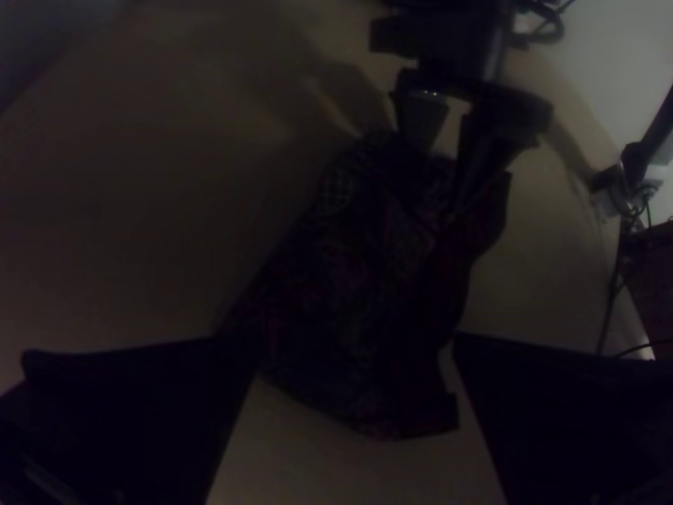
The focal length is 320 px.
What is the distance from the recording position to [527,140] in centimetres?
16.3

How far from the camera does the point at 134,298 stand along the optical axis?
0.203 metres

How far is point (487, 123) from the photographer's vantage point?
6.67 inches

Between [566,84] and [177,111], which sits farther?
[566,84]

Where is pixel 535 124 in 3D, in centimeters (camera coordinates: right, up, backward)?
(11.5, 7.6, -15.3)

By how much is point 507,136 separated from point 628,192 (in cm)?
40.4

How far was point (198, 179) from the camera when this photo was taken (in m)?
0.238

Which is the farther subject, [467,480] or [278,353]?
[467,480]

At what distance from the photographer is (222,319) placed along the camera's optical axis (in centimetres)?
21.9

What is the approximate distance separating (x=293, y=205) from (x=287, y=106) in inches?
3.98

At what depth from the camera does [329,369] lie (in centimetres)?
20.9

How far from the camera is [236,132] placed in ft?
0.840

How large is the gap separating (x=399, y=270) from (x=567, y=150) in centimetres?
41.5

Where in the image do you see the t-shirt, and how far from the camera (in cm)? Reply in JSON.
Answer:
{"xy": [352, 281], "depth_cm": 22.1}

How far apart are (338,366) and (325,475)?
9.7 cm

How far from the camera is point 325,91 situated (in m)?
0.293

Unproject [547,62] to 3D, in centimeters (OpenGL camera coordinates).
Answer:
(44.6, 41.7, -49.5)

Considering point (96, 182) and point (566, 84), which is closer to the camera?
point (96, 182)
